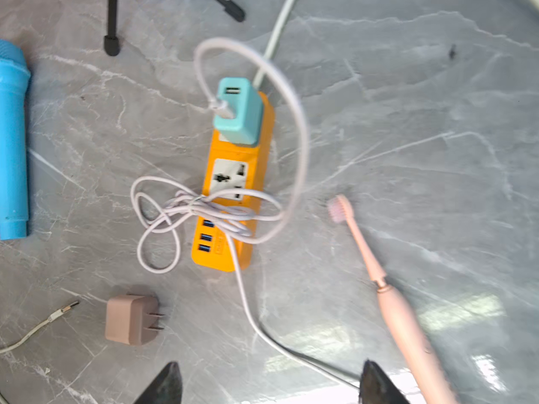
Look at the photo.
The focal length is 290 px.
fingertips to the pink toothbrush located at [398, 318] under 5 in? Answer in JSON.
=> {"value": false}
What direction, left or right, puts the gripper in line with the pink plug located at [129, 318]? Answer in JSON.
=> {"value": "left"}
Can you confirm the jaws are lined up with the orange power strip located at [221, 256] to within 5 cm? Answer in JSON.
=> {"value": false}
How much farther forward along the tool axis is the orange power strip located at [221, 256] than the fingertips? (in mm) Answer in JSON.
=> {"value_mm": 157}
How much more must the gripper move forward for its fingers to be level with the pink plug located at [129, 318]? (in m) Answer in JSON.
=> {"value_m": 0.150}
